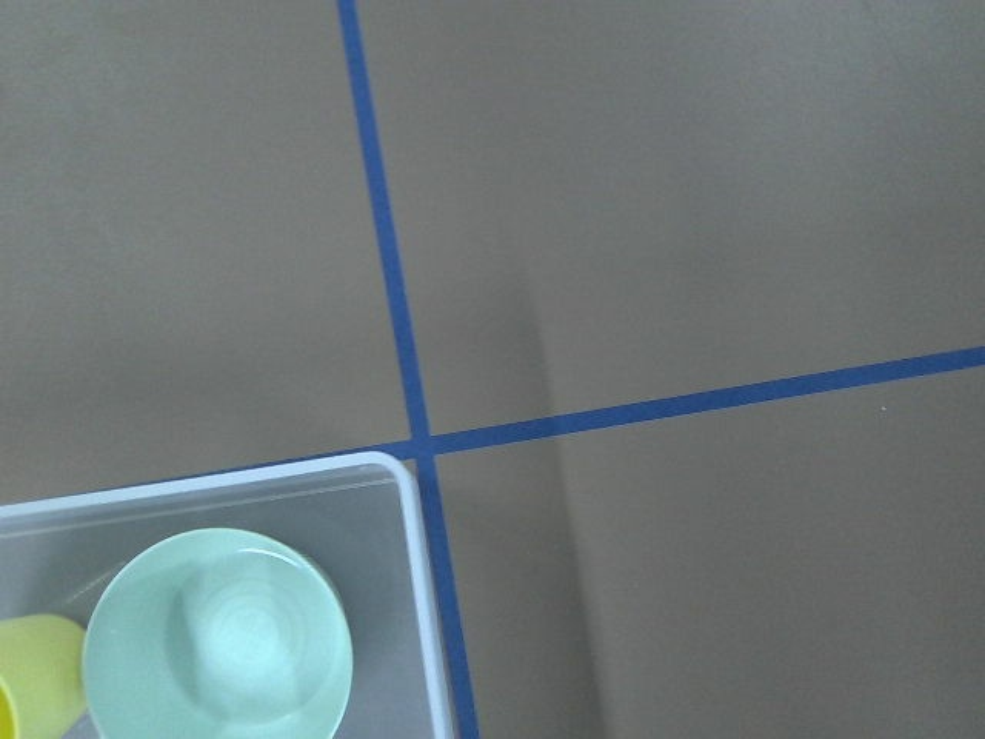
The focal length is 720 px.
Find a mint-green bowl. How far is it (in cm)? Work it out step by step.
Position in the image: (217, 638)
Edges: (86, 633), (348, 633)
Size in pixels = 348 - 86 = 262 px
Physical size ≈ 12.0 cm
Depth = focal length * physical size / size in pixels = 720 * 12.0 / 262 = 33.0 cm
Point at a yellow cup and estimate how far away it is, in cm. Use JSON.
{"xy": [42, 699], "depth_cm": 30.1}
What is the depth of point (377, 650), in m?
0.366
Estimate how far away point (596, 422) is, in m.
0.380
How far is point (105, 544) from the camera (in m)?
0.369
